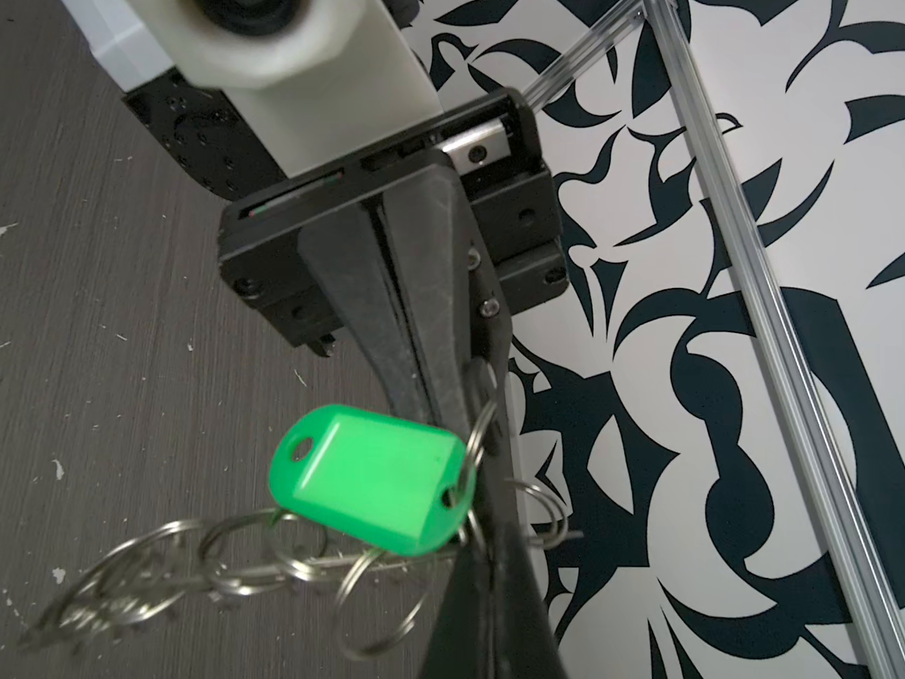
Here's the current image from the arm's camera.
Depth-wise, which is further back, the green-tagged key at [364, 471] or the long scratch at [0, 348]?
The long scratch is more distant.
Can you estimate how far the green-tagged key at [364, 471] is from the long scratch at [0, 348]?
Straight line: 0.496 metres.
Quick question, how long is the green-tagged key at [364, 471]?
Around 0.039 metres long.
